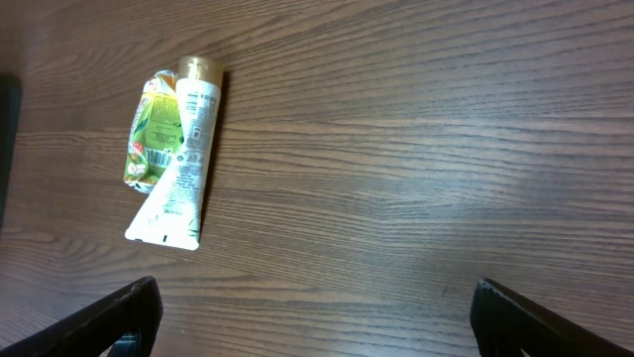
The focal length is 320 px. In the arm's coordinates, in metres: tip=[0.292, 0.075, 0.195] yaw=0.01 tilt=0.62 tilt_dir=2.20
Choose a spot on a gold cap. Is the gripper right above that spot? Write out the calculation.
Gold cap: at (196, 67)
Spot straight below the gripper: (403, 231)
Offset right in the image ≈ -0.206 m
Offset up in the image ≈ 0.165 m
Image right, in the arm's axes = (cos(yaw), sin(yaw)) = (cos(0.01), sin(0.01)) = (1.000, 0.010)
Image up, in the arm's axes = (-sin(yaw), cos(yaw)) = (-0.010, 1.000)
Move = offset right × image right + offset up × image up = -0.206 × (1.000, 0.010) + 0.165 × (-0.010, 1.000) = (-0.208, 0.163) m
Goal = tip + move = (0.292, 0.075) + (-0.208, 0.163) = (0.084, 0.238) m
Length of the move = √((-0.208)² + 0.163²) = 0.264 m
Lined up (within 0.02 m)? 0.264 ≥ 0.02, so no
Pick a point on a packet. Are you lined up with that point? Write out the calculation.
Packet: at (155, 140)
Spot straight below the gripper: (403, 231)
Offset right in the image ≈ -0.271 m
Offset up in the image ≈ 0.093 m
Image right, in the arm's axes = (cos(yaw), sin(yaw)) = (cos(0.01), sin(0.01)) = (1.000, 0.010)
Image up, in the arm's axes = (-sin(yaw), cos(yaw)) = (-0.010, 1.000)
Move = offset right × image right + offset up × image up = -0.271 × (1.000, 0.010) + 0.093 × (-0.010, 1.000) = (-0.272, 0.090) m
Goal = tip + move = (0.292, 0.075) + (-0.272, 0.090) = (0.020, 0.165) m
Length of the move = √((-0.272)² + 0.090²) = 0.287 m
Lined up (within 0.02 m)? 0.287 ≥ 0.02, so no
